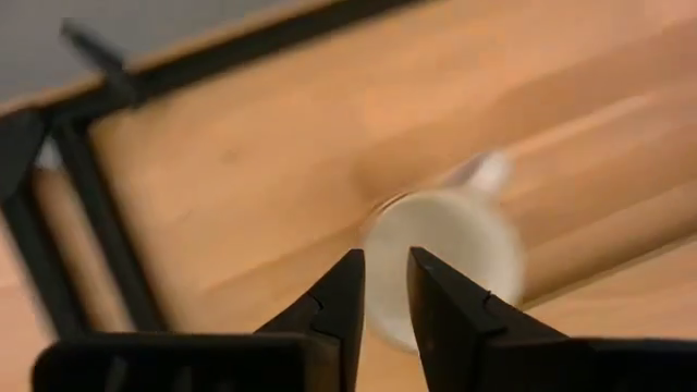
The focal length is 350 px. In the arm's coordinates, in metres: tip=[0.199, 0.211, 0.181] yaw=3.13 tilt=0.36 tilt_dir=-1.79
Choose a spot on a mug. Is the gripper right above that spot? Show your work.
Mug: at (446, 245)
Spot straight below the gripper: (347, 222)
Gap right in the image ≈ 0.045 m
Gap up in the image ≈ -0.004 m
Image right, in the arm's axes = (cos(yaw), sin(yaw)) = (cos(3.13), sin(3.13)) = (-1.000, 0.012)
Image up, in the arm's axes = (-sin(yaw), cos(yaw)) = (-0.012, -1.000)
Move = gap right × image right + gap up × image up = 0.045 × (-1.000, 0.012) + (-0.004) × (-0.012, -1.000) = (-0.045, 0.005) m
Target = tip + move = (0.199, 0.211) + (-0.045, 0.005) = (0.154, 0.216) m
Length of the move = √((-0.045)² + 0.005²) = 0.045 m
Lined up (within 0.02 m)? 0.045 ≥ 0.02, so no
